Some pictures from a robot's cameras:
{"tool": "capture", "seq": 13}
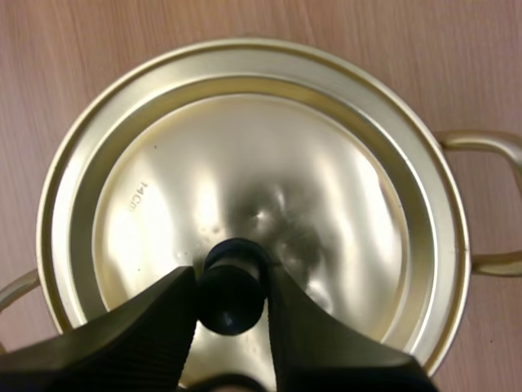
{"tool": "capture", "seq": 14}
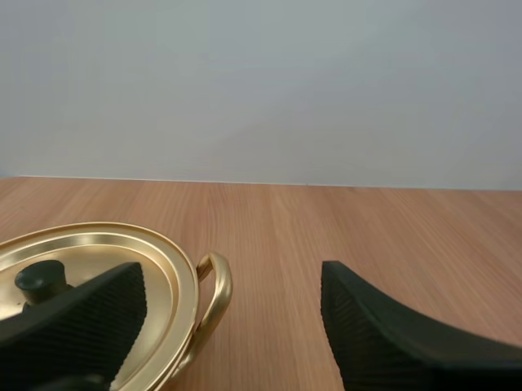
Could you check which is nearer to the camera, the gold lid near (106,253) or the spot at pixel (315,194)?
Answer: the gold lid near (106,253)
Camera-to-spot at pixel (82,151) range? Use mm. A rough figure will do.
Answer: 458 millimeters
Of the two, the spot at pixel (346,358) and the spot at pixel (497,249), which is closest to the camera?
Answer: the spot at pixel (346,358)
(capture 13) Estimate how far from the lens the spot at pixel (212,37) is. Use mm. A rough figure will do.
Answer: 166 millimeters
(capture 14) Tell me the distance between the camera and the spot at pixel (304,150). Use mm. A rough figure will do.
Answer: 482 millimeters
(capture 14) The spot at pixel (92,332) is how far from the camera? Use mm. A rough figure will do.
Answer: 86 millimeters
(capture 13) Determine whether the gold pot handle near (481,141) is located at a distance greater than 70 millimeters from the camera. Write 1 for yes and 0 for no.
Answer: 1
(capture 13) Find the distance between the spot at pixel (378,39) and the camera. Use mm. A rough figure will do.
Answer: 162 millimeters
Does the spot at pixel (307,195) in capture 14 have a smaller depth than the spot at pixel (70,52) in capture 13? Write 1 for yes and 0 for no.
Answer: 0
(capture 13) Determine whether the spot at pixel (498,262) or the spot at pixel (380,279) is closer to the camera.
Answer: the spot at pixel (380,279)
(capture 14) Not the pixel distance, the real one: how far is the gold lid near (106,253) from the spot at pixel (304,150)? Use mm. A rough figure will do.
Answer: 325 millimeters
